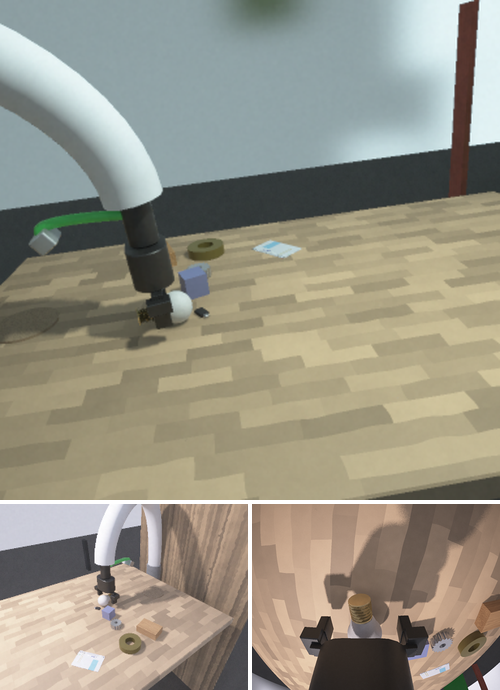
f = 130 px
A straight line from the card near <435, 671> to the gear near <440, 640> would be 7.1 in long.
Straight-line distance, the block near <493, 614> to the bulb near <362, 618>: 8.5 in.
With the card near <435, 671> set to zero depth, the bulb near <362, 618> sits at -6.6 in.
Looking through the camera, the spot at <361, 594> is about 6.0 in away.
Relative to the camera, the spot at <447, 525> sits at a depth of 4.8 in.
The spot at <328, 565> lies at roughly 5.7 in from the camera.
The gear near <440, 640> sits 8.0 in from the camera.
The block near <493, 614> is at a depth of 6.4 in.
